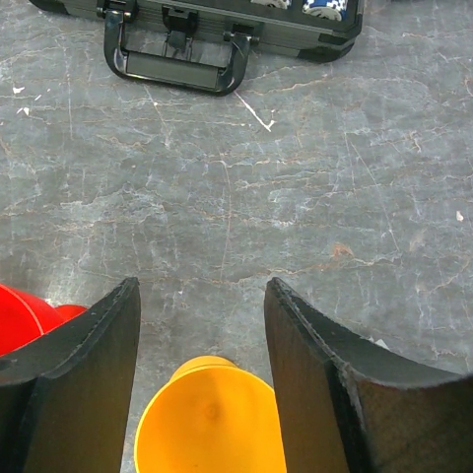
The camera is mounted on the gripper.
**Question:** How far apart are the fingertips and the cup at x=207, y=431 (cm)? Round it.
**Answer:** 11 cm.

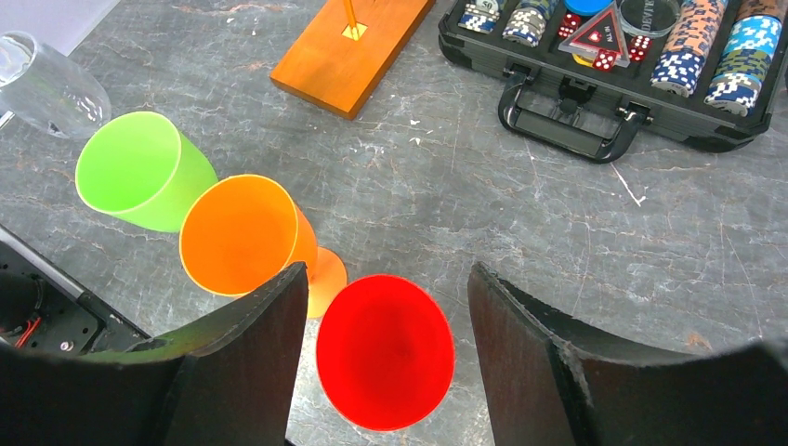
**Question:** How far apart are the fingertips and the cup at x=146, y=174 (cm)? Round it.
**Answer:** 29 cm.

